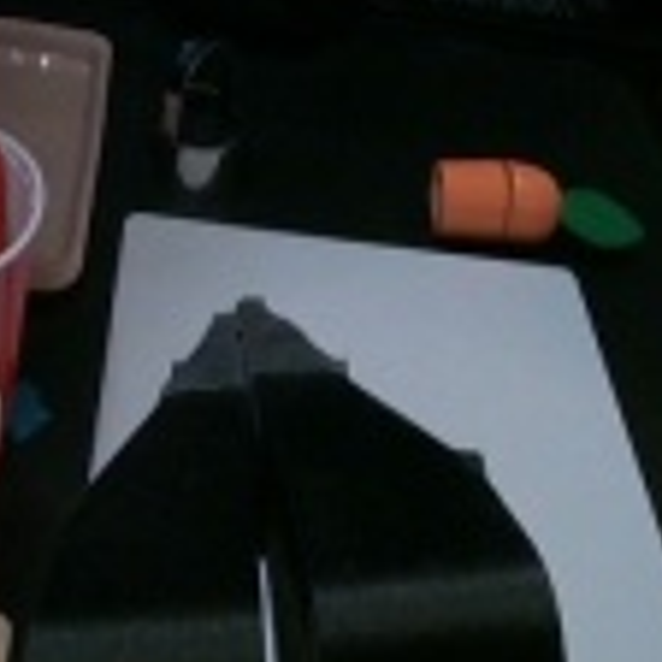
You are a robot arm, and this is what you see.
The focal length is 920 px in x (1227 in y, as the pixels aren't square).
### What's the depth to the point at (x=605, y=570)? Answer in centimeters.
40.8

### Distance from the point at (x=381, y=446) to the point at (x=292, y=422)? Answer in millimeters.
12

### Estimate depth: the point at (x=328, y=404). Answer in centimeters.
11.0

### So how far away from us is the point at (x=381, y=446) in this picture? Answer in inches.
4.0

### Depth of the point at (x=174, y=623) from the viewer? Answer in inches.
2.9

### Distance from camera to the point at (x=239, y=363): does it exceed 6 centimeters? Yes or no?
yes

